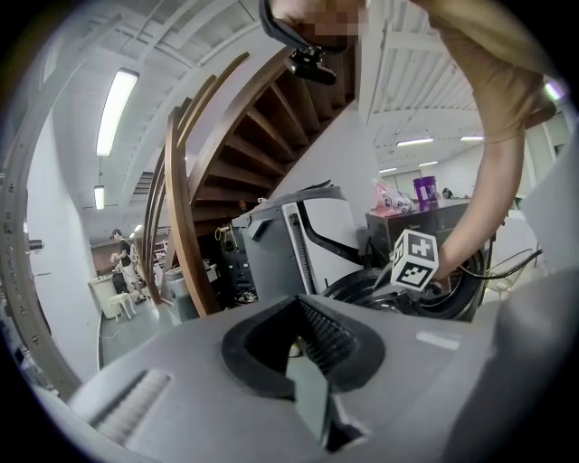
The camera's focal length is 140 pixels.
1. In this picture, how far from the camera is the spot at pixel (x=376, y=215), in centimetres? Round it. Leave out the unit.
60
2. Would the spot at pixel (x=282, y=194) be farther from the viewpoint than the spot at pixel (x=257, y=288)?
Yep.
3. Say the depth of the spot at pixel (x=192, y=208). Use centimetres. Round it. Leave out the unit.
108
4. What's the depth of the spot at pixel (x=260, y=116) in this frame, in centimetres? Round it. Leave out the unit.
94
